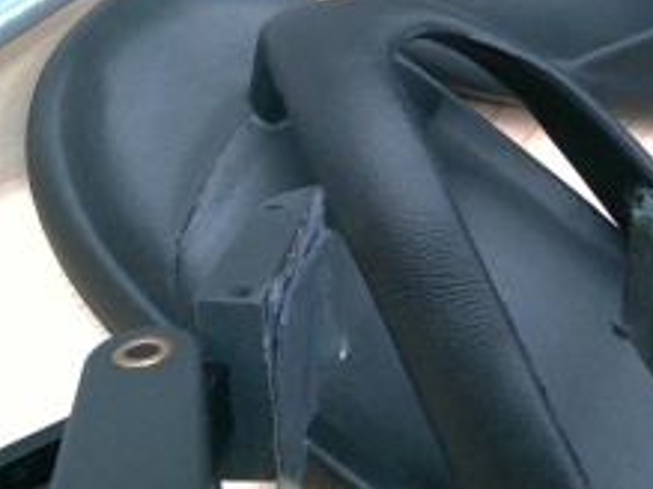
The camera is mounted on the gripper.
Please verify whether the lens is less than 20 cm from the surface at x=553, y=90. (Y/N)
Y
Can you tell me which is farther away, the surface at x=389, y=198 or the surface at x=132, y=165?
the surface at x=132, y=165
How much greater is the camera distance to the surface at x=594, y=67 than to the surface at x=547, y=487?
8.5 cm
